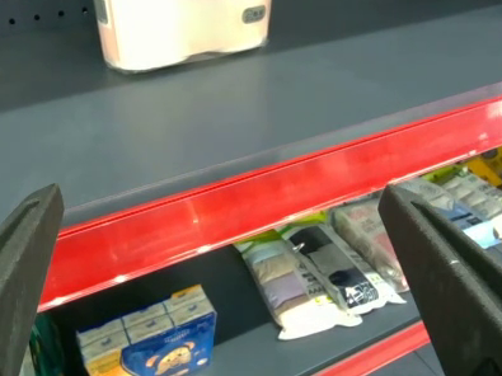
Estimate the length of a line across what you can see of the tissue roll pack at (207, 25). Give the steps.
True span ≈ 15.0 cm
Endpoints: (98, 25), (267, 25)
Span in the image = 267 − 98 = 169 px
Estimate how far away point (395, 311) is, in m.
0.64
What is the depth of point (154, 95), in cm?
32.8
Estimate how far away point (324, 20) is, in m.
0.45
